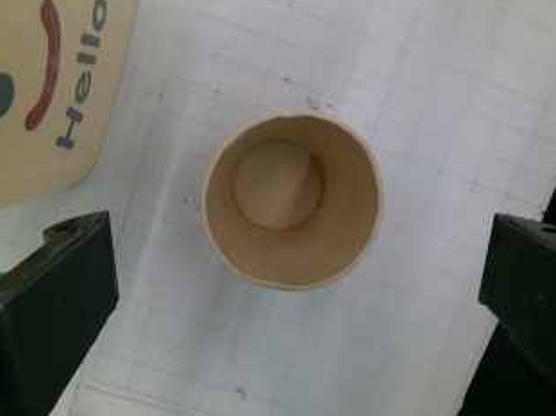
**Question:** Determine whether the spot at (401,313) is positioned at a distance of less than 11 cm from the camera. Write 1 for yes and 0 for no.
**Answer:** 0

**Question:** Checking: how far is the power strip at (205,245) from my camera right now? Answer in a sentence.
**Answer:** There isn't a power strip in this view.

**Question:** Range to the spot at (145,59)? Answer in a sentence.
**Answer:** The spot at (145,59) sits about 22 cm away.

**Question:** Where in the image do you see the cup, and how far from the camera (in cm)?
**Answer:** (292,202), 23 cm

